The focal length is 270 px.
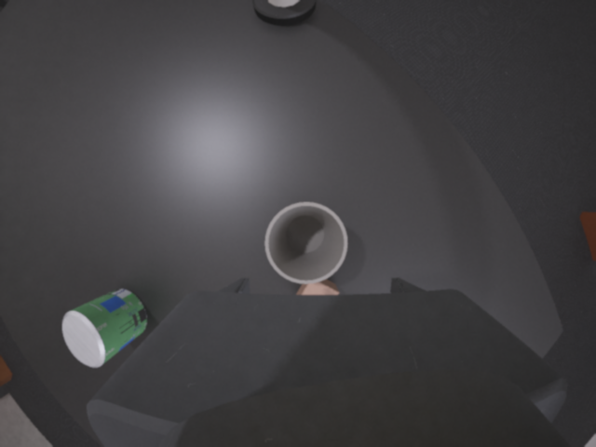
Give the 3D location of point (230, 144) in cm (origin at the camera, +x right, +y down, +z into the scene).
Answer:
(-8.3, -9.6, 31.4)

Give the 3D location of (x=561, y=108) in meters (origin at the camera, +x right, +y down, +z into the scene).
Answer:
(1.446, -0.632, 0.879)

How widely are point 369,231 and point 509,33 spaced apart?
5.087ft

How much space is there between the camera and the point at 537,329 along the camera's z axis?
0.32 m

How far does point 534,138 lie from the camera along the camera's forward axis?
2.942 feet

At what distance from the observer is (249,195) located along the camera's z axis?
0.32 metres

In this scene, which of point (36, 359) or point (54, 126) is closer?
point (54, 126)

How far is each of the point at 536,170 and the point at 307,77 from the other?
1.27 metres

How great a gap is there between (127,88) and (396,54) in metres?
0.99

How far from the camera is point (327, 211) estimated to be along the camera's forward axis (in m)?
0.23

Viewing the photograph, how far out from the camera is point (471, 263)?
319mm

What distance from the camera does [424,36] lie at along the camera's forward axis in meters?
0.88

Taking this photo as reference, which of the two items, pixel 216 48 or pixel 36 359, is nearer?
pixel 216 48

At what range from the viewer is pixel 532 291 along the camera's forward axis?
0.32 metres

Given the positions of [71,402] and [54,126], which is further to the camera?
[71,402]

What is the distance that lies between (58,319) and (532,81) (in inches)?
76.96

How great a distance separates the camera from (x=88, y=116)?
314 mm
